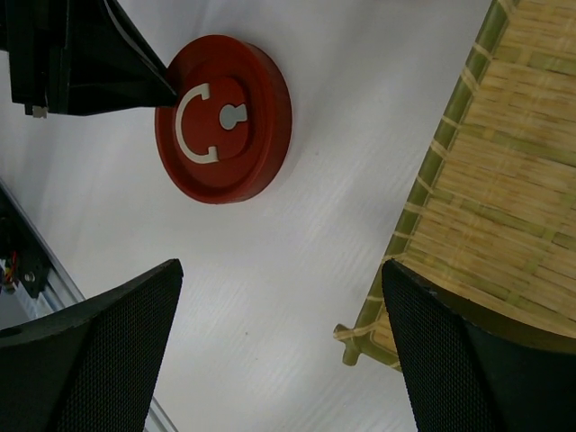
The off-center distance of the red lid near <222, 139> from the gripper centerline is 41 millimeters left.
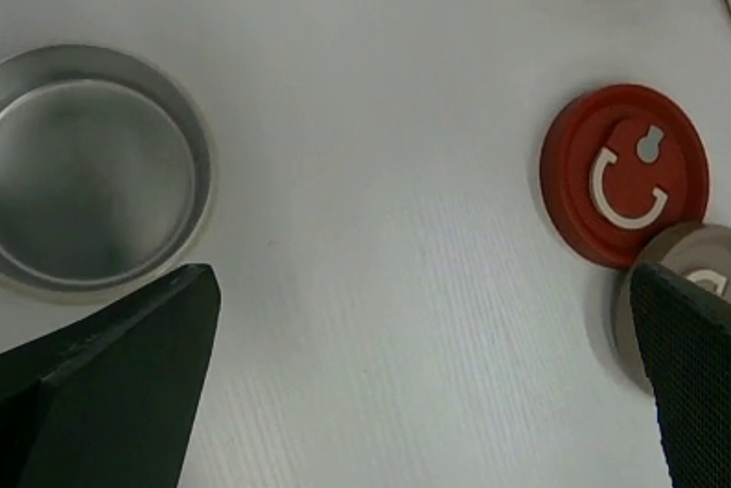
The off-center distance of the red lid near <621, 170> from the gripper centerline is 126 millimeters right.
